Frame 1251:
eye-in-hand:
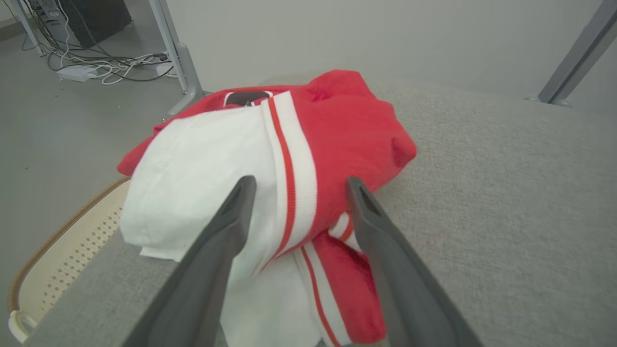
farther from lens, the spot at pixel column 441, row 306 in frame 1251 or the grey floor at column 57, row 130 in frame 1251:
The grey floor at column 57, row 130 in frame 1251.
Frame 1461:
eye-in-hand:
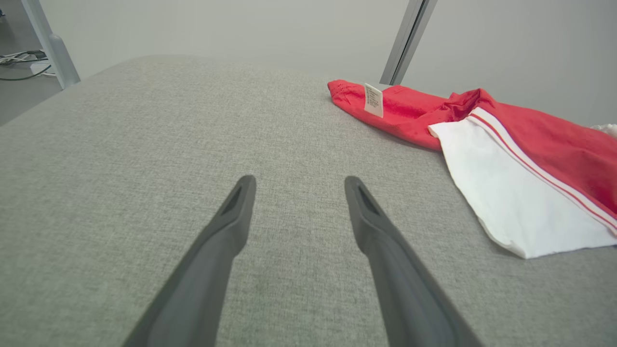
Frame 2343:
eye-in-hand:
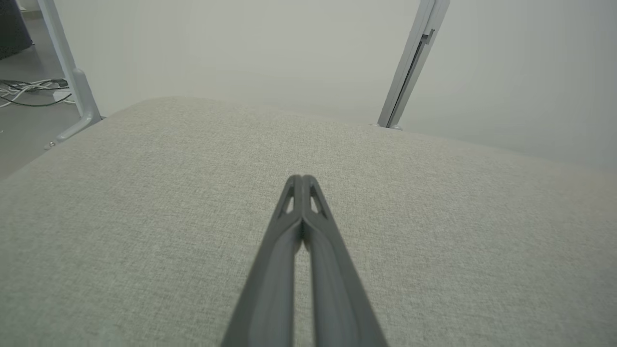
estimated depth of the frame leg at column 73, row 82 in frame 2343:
77.5 cm.
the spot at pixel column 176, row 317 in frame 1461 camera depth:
5.3 cm.
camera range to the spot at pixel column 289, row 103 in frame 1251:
14.1 cm.
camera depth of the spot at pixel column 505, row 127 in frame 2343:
67.4 cm.
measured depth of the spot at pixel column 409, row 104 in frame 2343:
68.6 cm.
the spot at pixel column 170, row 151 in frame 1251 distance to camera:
13.1 cm.
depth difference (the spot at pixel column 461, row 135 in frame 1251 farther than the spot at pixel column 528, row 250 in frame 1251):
8.2 cm.
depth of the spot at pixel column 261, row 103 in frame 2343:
72.9 cm.
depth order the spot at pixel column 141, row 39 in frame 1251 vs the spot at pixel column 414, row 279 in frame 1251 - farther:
The spot at pixel column 141, row 39 in frame 1251.
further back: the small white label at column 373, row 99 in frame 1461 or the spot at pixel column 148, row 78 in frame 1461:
The spot at pixel column 148, row 78 in frame 1461.
